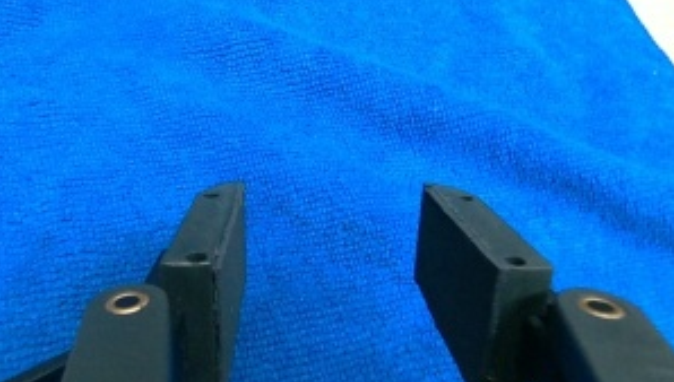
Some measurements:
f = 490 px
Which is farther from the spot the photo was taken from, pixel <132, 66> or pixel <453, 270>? pixel <132, 66>
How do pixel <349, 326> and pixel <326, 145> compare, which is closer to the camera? pixel <349, 326>
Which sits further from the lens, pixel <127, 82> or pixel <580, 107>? pixel <580, 107>
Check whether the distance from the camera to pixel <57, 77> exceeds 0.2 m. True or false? False.
